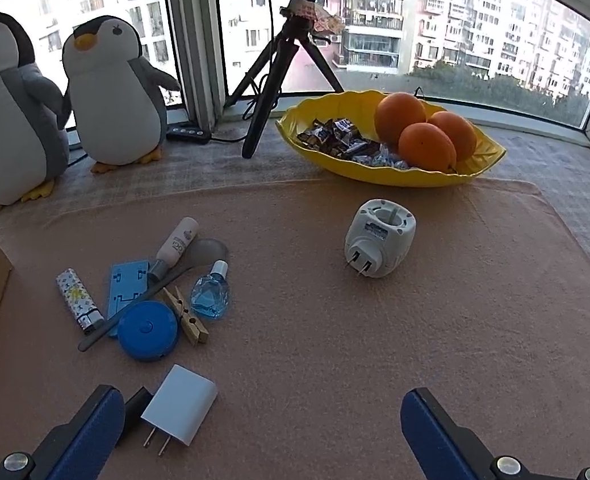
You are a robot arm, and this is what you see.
I need the actual distance from the spot @ 134,407 to the white charger plug @ 180,409, not the on-screen one. (in mm) Roughly is fine. Digits only.
39
Is the spot @ 134,407 farther from the camera than the tripod @ 289,53? True or false?
False
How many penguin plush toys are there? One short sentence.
There are two penguin plush toys.
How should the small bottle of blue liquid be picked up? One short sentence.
Grip it gently around its body and keep it upright so it doesn't spill.
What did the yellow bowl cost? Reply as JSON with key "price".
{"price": "can't tell from the photo"}
The yellow bowl @ 476,168 and the tripod @ 289,53: distance? (in mm) Roughly is fine. Digits only.
273
Estimate the distance between the camera and pixel 277,37. (in mm) Roughly is fine. Digits only.
396
